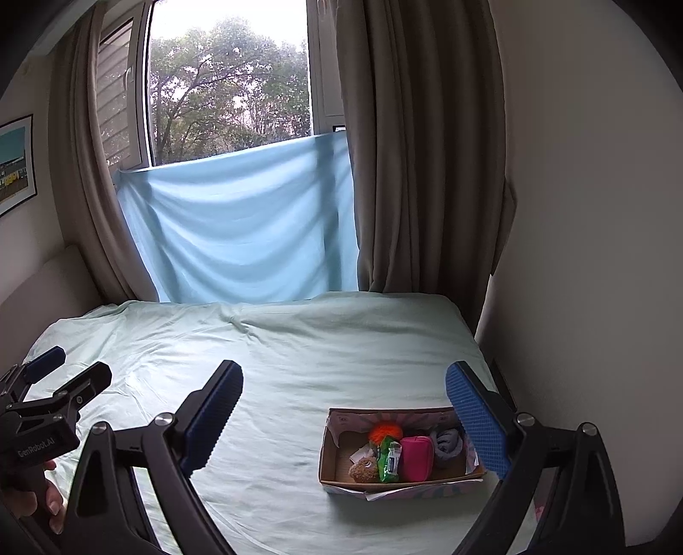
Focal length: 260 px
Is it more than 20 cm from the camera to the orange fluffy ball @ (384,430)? yes
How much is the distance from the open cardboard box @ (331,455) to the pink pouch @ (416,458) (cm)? 17.4 cm
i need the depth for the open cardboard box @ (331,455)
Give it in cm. 46.1 cm
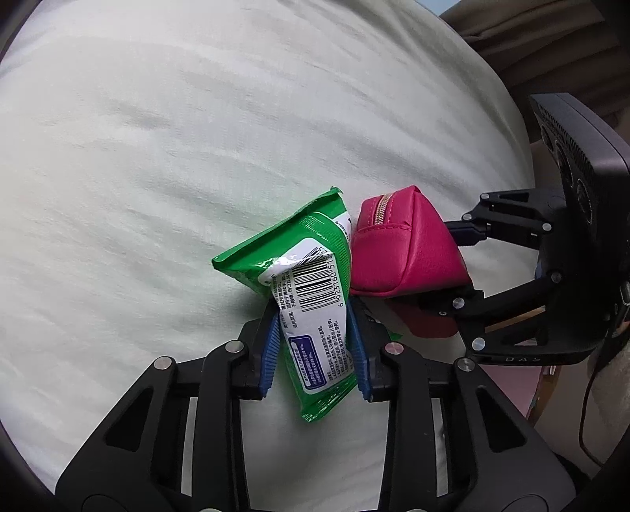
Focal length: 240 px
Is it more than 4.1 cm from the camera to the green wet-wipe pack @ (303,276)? yes
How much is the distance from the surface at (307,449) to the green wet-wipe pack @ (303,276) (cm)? 12.3 cm
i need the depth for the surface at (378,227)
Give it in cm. 10.4 cm
